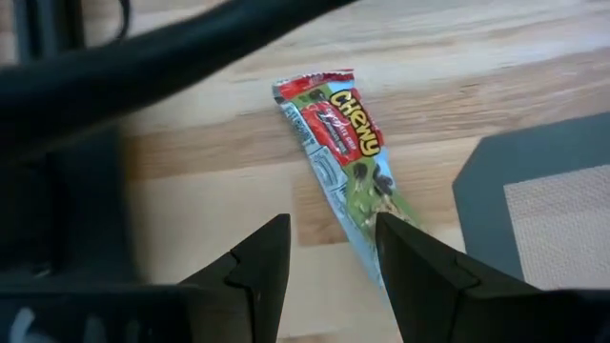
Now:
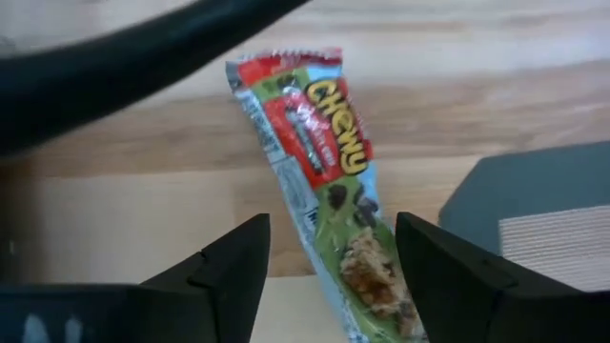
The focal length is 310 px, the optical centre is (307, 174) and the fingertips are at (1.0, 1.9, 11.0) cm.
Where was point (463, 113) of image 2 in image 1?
[462, 105]
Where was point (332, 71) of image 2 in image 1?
[347, 85]
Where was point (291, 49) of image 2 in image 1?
[316, 72]
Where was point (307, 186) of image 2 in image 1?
[337, 166]
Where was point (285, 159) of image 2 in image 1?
[319, 149]
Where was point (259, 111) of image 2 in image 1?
[298, 116]
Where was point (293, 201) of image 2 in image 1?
[326, 181]
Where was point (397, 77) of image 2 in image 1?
[406, 83]
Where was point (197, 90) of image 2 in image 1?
[255, 105]
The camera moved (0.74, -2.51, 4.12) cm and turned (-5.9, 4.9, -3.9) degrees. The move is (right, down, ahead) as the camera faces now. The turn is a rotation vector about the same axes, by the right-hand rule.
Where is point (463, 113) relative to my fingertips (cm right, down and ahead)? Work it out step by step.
Match in image 1: (462, 105)
Lens distortion: small
With the camera's turn undone = (462, 105) rotated by (5.9, -4.9, 3.9) degrees = (439, 84)
Shift in y = 84 - 113 = -29 px
Pixels from centre = 84 - 174 = -90 px
Depth = (focal length * move down - pixels from centre * move ahead) / shift = (310 * (-2.51) - (-90) * 4.12) / (-29) = (-778.1 - (-370.8)) / (-29) = -407.3 / (-29) = 14.0 cm
Right of the camera = (x - centre x) * depth / focal length = (463 - 307) * 14.0 / 310 = 7.0 cm
Down from the camera = (y - centre y) * depth / focal length = (113 - 174) * 14.0 / 310 = -2.8 cm
Offset = (right, down, depth) - fingertips = (7.0, -2.8, 14.0) - (1.0, 1.9, 11.0) = (6.0, -4.7, 3.0) cm
Between the fingers? no
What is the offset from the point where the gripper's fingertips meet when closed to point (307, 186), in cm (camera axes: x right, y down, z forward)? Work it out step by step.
Match in image 1: (337, 166)
Lens distortion: small
With the camera's turn undone = (337, 166) rotated by (5.9, -4.9, 3.9) degrees = (312, 135)
Shift in y = 135 - 186 = -51 px
Pixels from centre = 135 - 174 = -39 px
Depth = (focal length * move down - pixels from centre * move ahead) / shift = (310 * (-2.51) - (-39) * 4.12) / (-51) = (-778.1 - (-160.68)) / (-51) = -617.42 / (-51) = 12.1 cm
Right of the camera = (x - centre x) * depth / focal length = (307 - 307) * 12.1 / 310 = 0.0 cm
Down from the camera = (y - centre y) * depth / focal length = (186 - 174) * 12.1 / 310 = 0.5 cm
Offset = (right, down, depth) - fingertips = (0.0, 0.5, 12.1) - (1.0, 1.9, 11.0) = (-1.0, -1.4, 1.1) cm
Between the fingers? no
